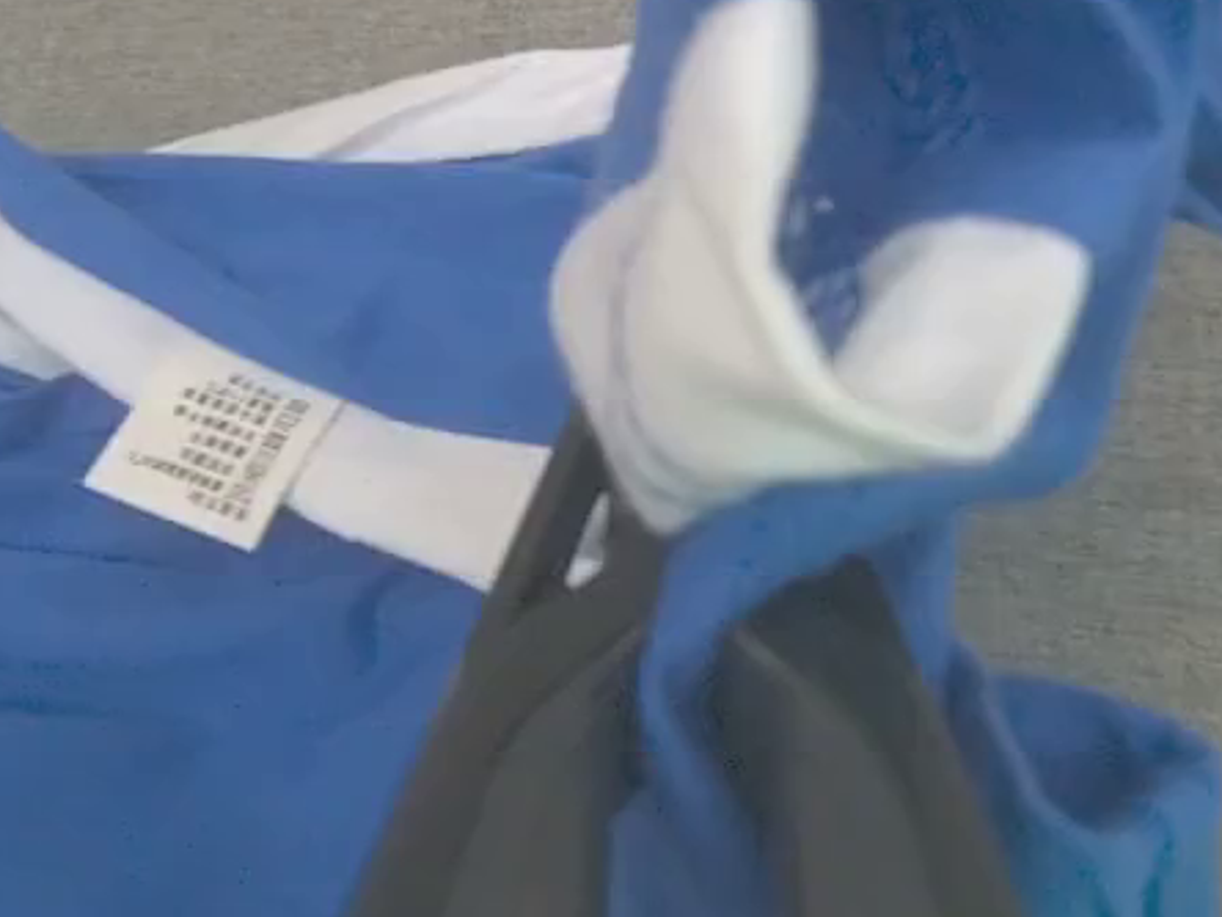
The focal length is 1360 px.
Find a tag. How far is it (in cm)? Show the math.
Location: (227, 422)
Edges: (179, 524), (247, 361)
Size in the image = sqrt((247 - 179)^2 + (524 - 361)^2) = 177 px
Real size ≈ 2.5 cm
Distance = focal length * real size / size in the image = 1360 * 2.5 / 177 = 19.2 cm
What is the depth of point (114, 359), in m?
0.197
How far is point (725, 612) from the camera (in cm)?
7.9
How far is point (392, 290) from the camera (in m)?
0.200
